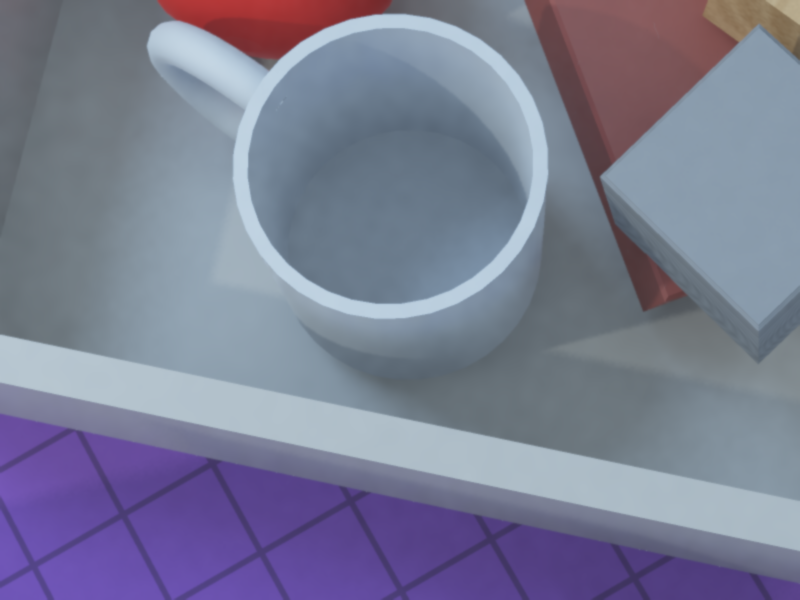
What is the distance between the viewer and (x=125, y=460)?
0.46 meters

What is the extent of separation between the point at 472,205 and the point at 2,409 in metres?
0.12

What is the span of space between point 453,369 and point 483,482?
77mm

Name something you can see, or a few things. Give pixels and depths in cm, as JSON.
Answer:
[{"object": "mug", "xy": [381, 183], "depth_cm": 46.1}]

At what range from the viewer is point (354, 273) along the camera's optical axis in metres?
0.46

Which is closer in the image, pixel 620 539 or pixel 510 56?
pixel 620 539

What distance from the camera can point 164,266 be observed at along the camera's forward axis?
1.523 ft

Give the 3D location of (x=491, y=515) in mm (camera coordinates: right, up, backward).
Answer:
(22, -51, -444)

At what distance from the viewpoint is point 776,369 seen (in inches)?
17.73

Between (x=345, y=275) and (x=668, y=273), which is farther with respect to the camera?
(x=345, y=275)

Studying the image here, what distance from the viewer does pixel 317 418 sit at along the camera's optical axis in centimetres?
38.2

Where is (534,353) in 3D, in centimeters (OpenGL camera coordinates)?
(3.3, -1.3, -45.5)

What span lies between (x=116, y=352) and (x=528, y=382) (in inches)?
4.01

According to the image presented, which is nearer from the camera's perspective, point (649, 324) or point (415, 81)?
point (415, 81)

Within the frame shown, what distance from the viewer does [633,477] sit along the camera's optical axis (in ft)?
1.23

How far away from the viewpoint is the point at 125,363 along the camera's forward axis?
38.6 centimetres

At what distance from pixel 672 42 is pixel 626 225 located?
1.82 inches

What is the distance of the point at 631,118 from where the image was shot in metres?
0.42
